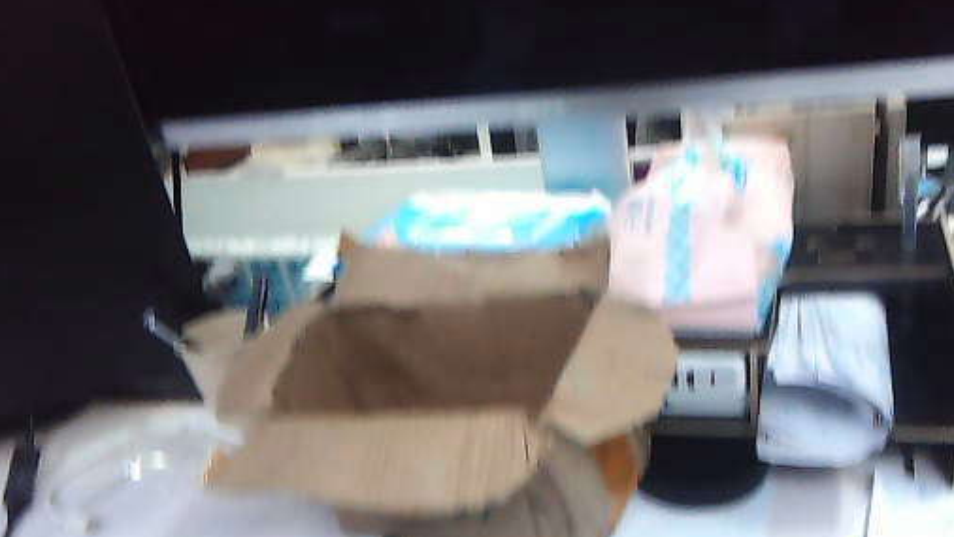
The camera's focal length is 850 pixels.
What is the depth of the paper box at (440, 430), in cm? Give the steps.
Actual span: about 18.9 cm
Endpoints: (431, 536), (455, 255)
Apparent span = sqrt((455 - 431)^2 + (536 - 255)^2) = 282 px
Depth = focal length * actual span / apparent span = 850 * 18.9 / 282 = 57.0 cm
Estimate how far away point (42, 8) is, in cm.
60.3
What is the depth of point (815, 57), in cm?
53.9
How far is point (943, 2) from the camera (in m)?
0.508
